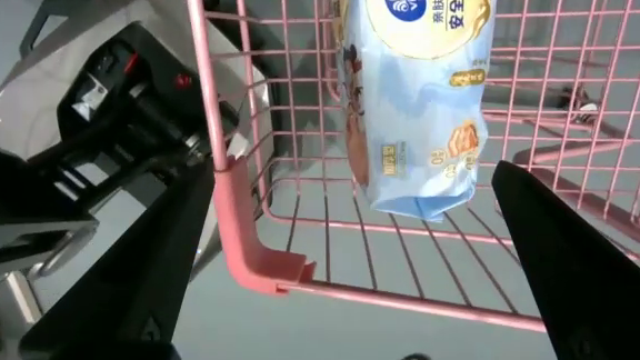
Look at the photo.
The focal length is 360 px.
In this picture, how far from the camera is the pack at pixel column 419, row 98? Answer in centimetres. Depth: 18.5 cm.
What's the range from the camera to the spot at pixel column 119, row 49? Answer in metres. That's 0.692 m.
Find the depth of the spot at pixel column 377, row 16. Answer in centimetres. About 17.9 cm.
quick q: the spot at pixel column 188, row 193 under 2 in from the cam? no
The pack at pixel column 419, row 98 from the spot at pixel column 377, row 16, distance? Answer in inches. Looks like 1.8 in.
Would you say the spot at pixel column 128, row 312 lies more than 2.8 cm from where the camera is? yes
